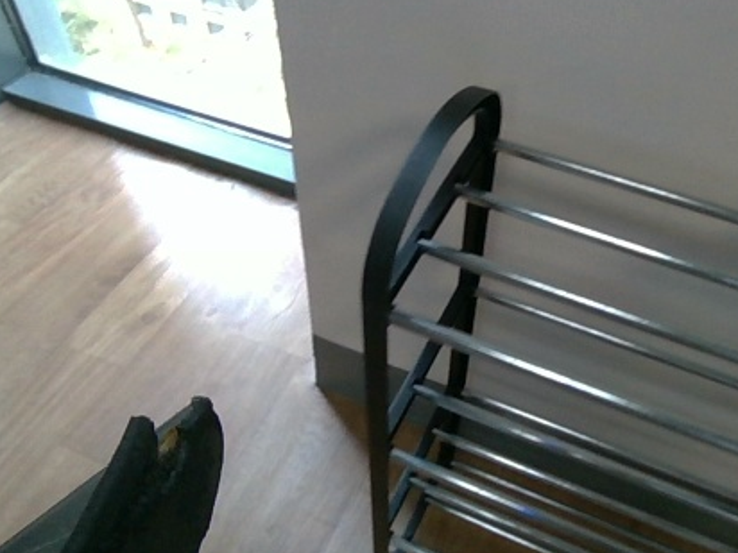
Q: Calculate the distance from pixel (291, 52) to pixel (42, 63).
A) 38.1 inches
B) 57.9 inches
A: A
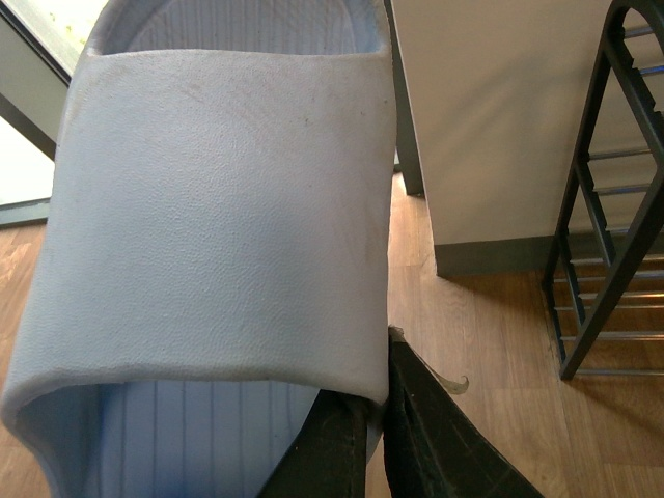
Q: Calculate the distance from pixel (181, 197) to pixel (432, 440).
A) 2.3 inches
B) 15.4 inches
C) 4.3 inches
D) 8.1 inches
A: A
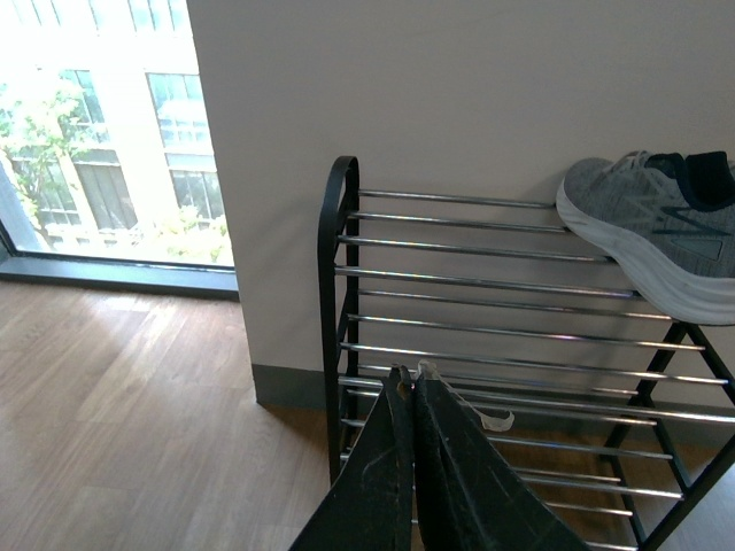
Q: Calculate the distance from pixel (242, 96) to pixel (185, 434).
A) 42.2 inches
B) 13.1 inches
C) 23.6 inches
A: C
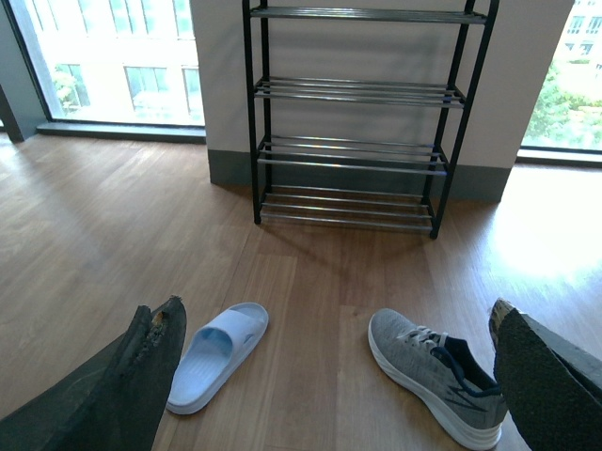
Q: Calculate the distance from pixel (562, 118) to pixel (254, 138).
A) 11.0 inches
B) 29.9 inches
C) 18.1 inches
D) 49.2 inches
A: D
